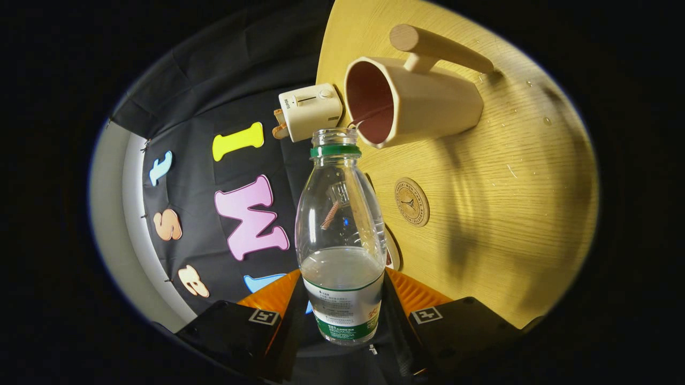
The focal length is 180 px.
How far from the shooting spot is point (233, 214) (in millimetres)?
625

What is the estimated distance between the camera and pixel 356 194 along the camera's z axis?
3.95 inches

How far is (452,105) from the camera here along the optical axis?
93 millimetres

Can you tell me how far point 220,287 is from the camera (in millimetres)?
582

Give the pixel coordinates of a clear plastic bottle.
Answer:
[342, 214]

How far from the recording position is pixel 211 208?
61.7 cm

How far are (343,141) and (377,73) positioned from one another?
8.6cm

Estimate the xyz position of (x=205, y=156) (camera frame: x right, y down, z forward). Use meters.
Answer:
(-0.712, -0.248, 0.633)

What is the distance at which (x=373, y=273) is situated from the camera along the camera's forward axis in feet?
0.331

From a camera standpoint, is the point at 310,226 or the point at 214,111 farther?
the point at 214,111

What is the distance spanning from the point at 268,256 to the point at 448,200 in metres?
0.673

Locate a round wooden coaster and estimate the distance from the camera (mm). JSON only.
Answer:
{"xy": [411, 201], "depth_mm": 282}

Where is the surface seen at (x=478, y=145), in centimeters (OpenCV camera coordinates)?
(13.1, -6.2, 13.3)

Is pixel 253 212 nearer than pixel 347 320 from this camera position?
No

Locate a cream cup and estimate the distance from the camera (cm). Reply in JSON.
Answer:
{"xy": [423, 101], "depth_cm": 8.5}

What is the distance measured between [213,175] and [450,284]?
94.0 cm

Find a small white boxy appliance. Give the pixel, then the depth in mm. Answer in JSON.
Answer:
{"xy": [311, 110], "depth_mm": 371}

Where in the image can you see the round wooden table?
(524, 214)

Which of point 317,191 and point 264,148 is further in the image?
point 264,148

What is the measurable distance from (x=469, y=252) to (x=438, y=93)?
0.213m

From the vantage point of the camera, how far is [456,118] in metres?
0.106

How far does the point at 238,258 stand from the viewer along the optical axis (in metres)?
0.609
